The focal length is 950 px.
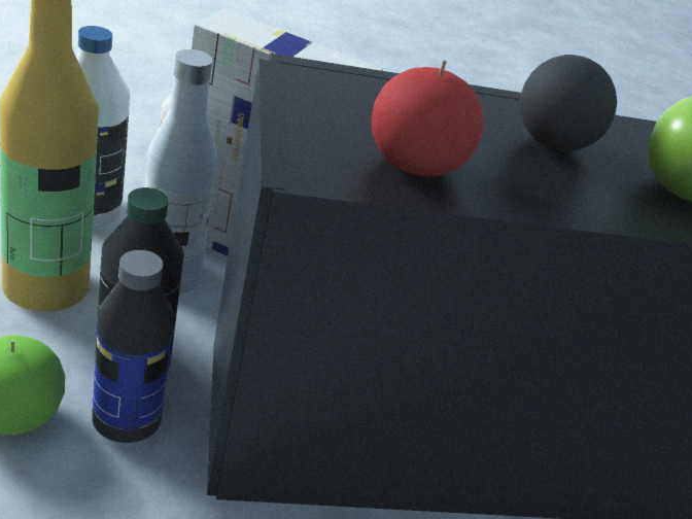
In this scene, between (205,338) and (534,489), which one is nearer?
(534,489)

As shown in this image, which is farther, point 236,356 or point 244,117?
point 244,117

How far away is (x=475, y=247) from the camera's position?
0.596m

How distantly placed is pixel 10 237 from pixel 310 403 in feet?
1.038

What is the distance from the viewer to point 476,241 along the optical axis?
59.3 centimetres

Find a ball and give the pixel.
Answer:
(567, 102)

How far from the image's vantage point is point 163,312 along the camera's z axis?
2.282 feet

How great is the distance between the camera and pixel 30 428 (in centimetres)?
71.8

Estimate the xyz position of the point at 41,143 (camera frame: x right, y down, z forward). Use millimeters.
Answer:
(-237, -90, 747)

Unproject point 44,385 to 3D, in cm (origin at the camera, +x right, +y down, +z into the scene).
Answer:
(-22.2, 9.3, 70.9)

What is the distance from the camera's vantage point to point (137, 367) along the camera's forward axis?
0.704m

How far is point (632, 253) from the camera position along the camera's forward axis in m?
0.609

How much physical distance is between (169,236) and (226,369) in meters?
0.128

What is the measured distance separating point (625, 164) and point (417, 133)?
0.195 meters

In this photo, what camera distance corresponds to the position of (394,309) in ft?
2.042

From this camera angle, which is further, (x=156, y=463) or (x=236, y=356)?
(x=156, y=463)

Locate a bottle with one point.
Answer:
[132, 351]

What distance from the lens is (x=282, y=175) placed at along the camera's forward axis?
0.574m

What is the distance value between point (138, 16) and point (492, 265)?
920 mm
